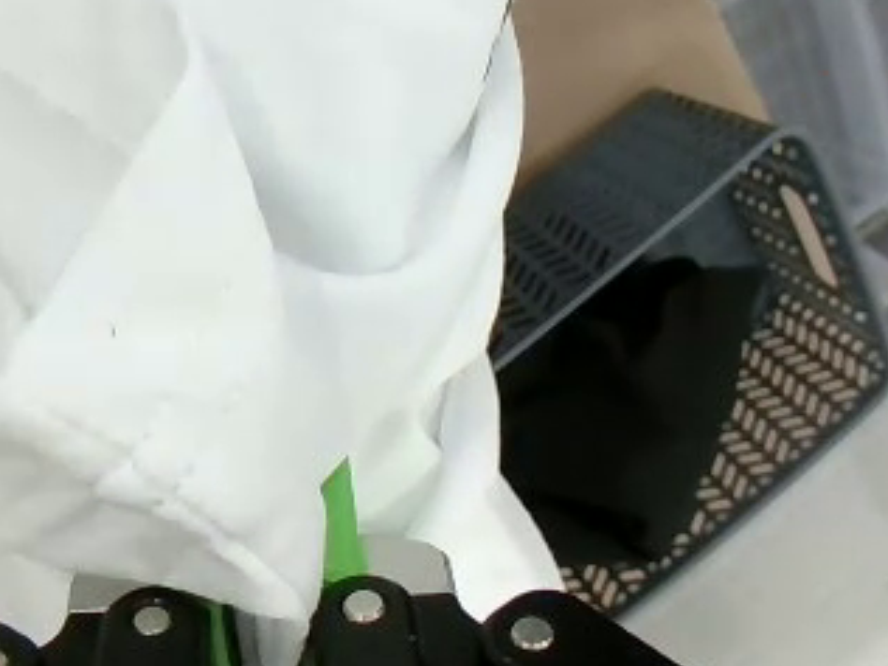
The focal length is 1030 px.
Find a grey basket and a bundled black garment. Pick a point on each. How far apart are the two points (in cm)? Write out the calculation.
Grey basket: at (684, 178), depth ≈ 49.5 cm
Bundled black garment: at (614, 408), depth ≈ 47.6 cm
Difference across the image ≈ 12.0 cm
Depth difference = 49.5 - 47.6 = 1.9 cm
Total distance = sqrt(difference across the image^2 + depth difference^2) = sqrt(12.0^2 + 1.9^2) = 12.1 cm
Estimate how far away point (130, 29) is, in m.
0.104
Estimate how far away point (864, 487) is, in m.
1.691
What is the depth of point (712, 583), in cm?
175.5
